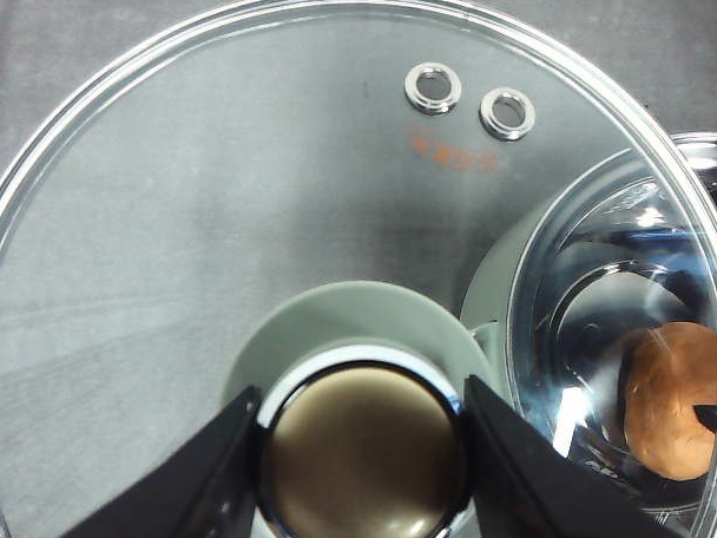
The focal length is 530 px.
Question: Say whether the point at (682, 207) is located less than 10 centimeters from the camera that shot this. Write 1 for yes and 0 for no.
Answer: 0

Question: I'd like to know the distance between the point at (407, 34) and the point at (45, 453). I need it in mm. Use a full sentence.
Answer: The point at (45, 453) lies at a distance from the point at (407, 34) of about 437 millimeters.

